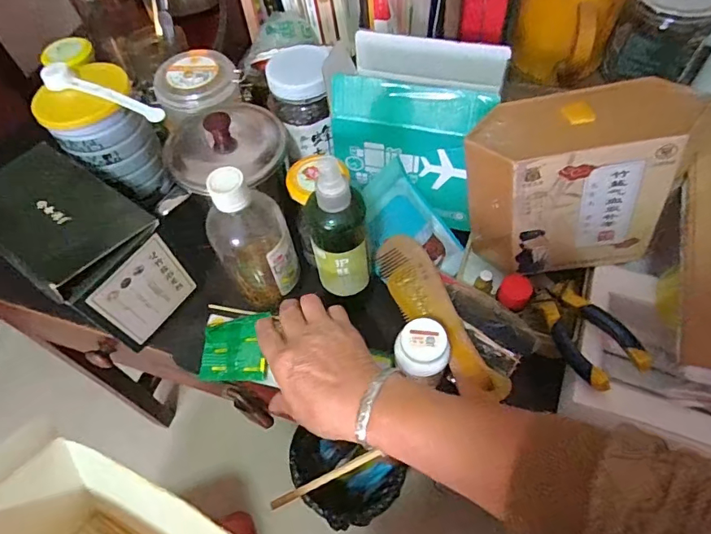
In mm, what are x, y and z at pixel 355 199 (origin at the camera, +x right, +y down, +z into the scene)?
(0, -56, 401)

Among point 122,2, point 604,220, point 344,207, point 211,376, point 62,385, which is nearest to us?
point 344,207

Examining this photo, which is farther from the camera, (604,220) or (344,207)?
(604,220)

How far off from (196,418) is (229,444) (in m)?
0.120

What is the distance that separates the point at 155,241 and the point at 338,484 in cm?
75.3

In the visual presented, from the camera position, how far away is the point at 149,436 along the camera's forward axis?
1.336 m

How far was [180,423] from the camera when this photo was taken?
137.3 cm

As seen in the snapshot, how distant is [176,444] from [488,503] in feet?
4.162

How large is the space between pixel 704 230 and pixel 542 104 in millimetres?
179

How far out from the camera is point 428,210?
53.8 cm

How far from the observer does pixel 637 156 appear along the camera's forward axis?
37.6 centimetres

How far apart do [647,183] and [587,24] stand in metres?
0.171

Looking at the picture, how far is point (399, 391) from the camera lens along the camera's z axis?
341mm

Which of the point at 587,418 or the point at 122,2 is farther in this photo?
the point at 122,2

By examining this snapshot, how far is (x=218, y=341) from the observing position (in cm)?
50.7

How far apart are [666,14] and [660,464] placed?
1.416ft

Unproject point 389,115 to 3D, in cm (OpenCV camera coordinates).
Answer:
(3.3, -15.0, 47.5)

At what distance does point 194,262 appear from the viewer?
0.555 meters

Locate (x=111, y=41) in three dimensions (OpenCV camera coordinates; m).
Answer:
(-0.336, -0.310, 0.662)

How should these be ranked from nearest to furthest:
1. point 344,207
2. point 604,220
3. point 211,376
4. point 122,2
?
point 344,207 → point 604,220 → point 211,376 → point 122,2

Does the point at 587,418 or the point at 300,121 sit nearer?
the point at 587,418

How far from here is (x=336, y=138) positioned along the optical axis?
508 millimetres

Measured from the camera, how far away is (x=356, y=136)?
0.501 meters
